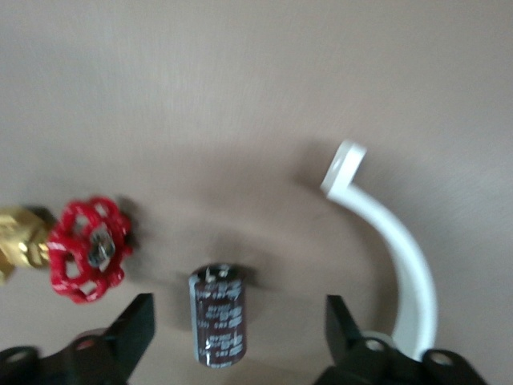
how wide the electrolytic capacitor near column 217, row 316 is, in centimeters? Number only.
2.7
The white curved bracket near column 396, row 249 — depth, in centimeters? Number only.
15.7
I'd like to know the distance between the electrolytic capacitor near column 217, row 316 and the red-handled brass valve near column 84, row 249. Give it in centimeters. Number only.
7.0
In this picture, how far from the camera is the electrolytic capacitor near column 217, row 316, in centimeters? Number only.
15.6
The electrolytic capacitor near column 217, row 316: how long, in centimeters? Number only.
5.4
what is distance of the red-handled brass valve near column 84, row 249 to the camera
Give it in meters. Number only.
0.136
